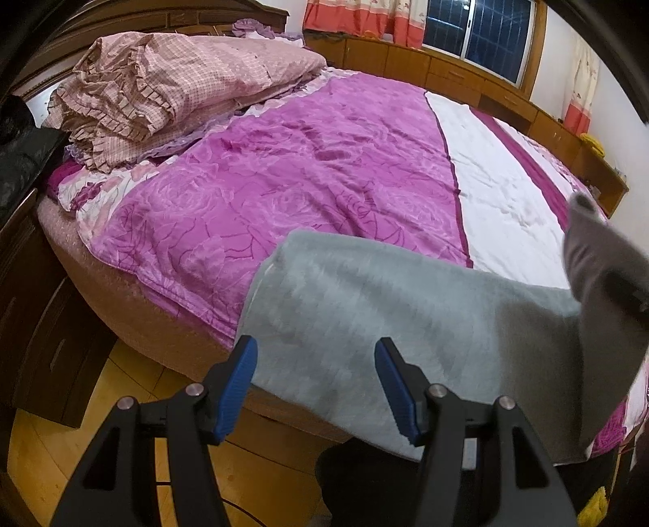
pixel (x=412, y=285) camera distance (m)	0.180
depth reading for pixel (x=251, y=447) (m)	0.466
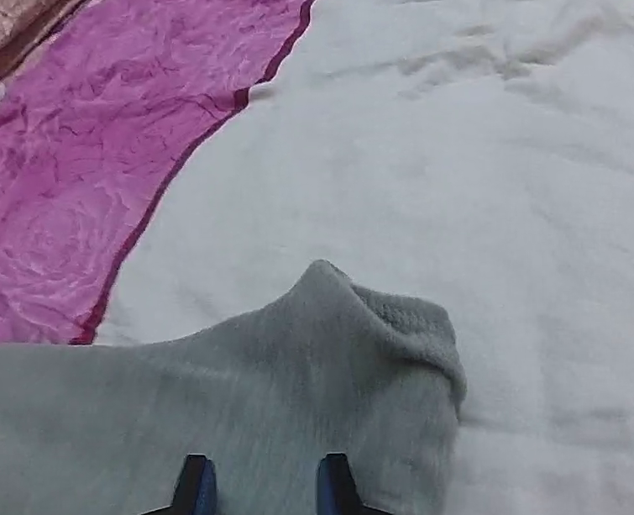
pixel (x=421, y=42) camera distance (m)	0.248
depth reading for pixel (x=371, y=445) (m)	0.112
